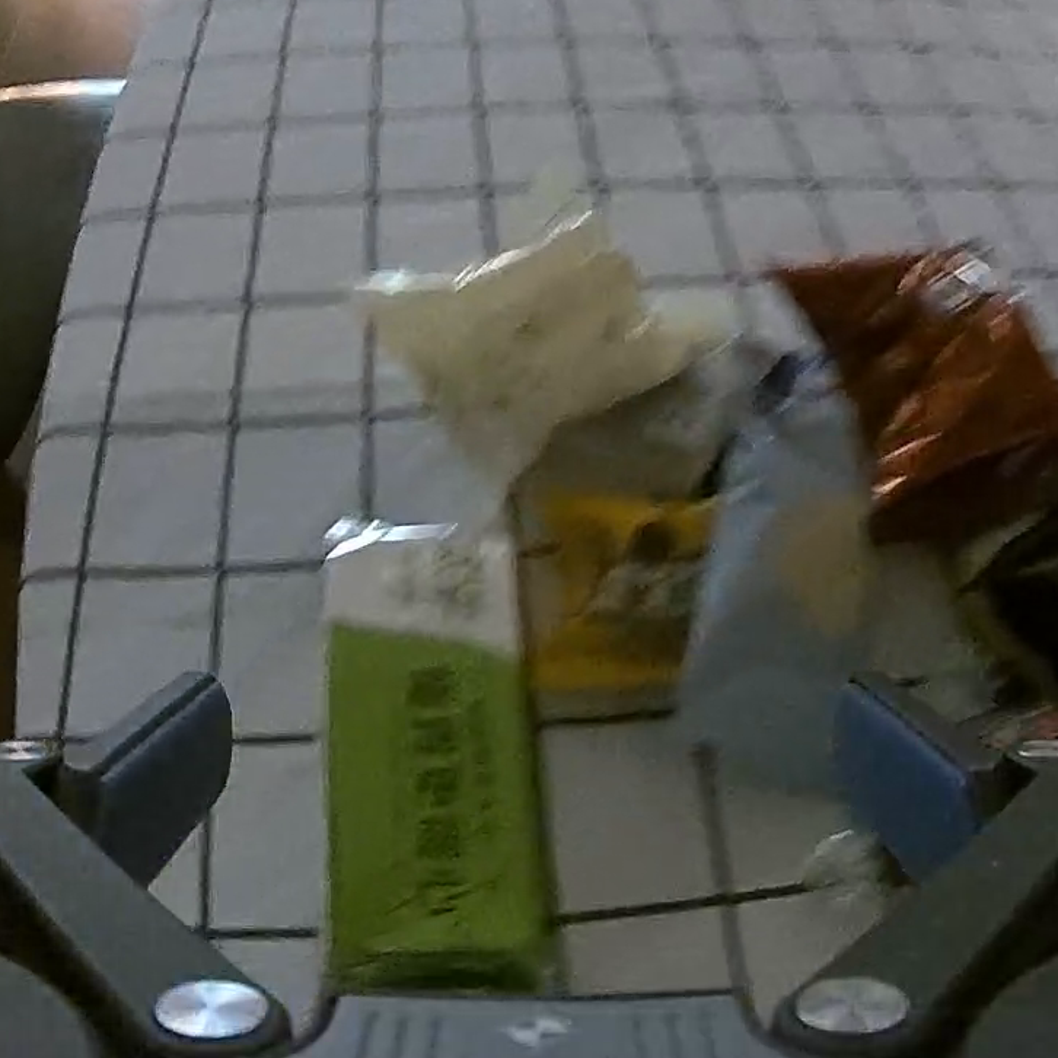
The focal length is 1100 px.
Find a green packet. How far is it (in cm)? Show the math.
Pixel: (436, 847)
Opposite edges: (327, 759), (534, 756)
Span in the image = sqrt((534 - 327)^2 + (759 - 756)^2) = 207 px
Actual span: about 4.4 cm
Distance from the camera = focal length * actual span / span in the image = 1100 * 4.4 / 207 = 23.4 cm
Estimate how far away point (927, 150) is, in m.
0.394
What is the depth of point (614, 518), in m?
0.260
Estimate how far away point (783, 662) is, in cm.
23.6
